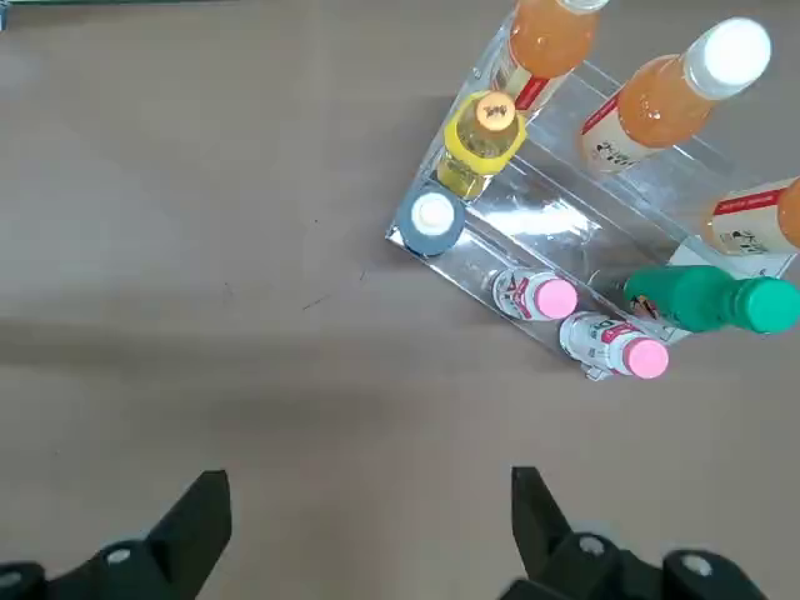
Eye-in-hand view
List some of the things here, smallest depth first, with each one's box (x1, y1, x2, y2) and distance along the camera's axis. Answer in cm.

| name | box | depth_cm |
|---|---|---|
| blue bottle white cap | [684, 18, 771, 100] | 27.4 |
| yellow bottle | [580, 18, 771, 172] | 31.7 |
| yellow bottle | [491, 0, 609, 119] | 33.5 |
| yellow bottle | [436, 91, 526, 200] | 37.1 |
| yellow bottle | [704, 178, 800, 255] | 38.5 |
| green bottle | [624, 266, 800, 334] | 43.8 |
| blue bottle white cap | [395, 184, 465, 256] | 44.8 |
| white bottle pink cap | [534, 279, 578, 320] | 47.1 |
| white bottle pink cap | [622, 339, 669, 379] | 47.3 |
| clear plastic tray | [408, 16, 794, 344] | 59.9 |

